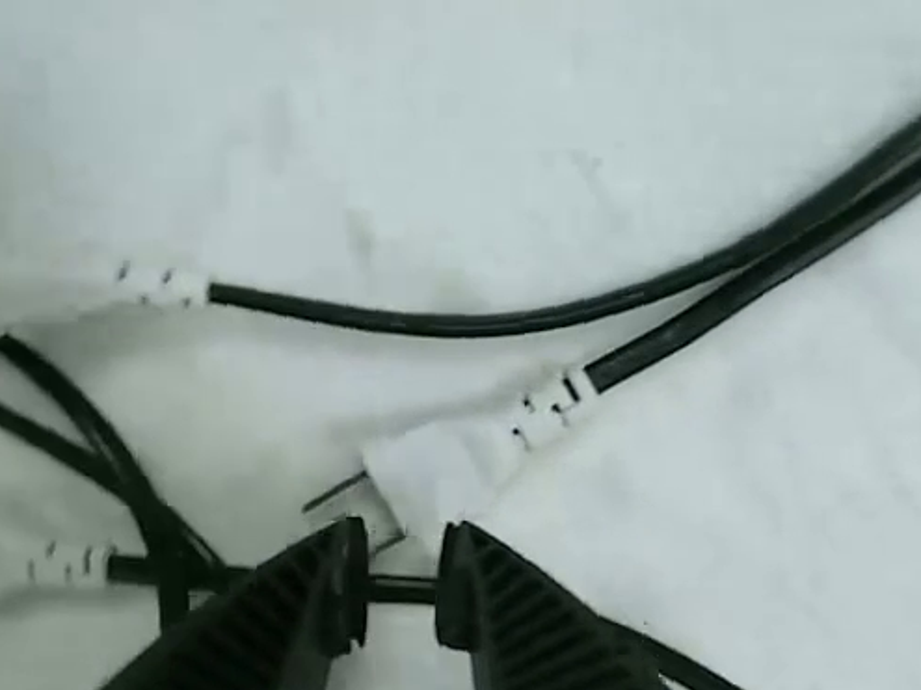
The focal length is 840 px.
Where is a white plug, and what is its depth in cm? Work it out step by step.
Position in the image: (440, 473)
Opposite edges: (389, 507), (590, 386)
Size in the image = √((590 − 389)² + (507 − 386)²) = 235 px
True size ≈ 4.2 cm
Depth = focal length × true size ÷ size in the image = 840 × 4.2 ÷ 235 = 15.0 cm
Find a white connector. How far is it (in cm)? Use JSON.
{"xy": [2, 289], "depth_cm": 14.6}
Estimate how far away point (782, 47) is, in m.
0.125
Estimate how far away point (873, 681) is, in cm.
14.5
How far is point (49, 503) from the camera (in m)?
0.165
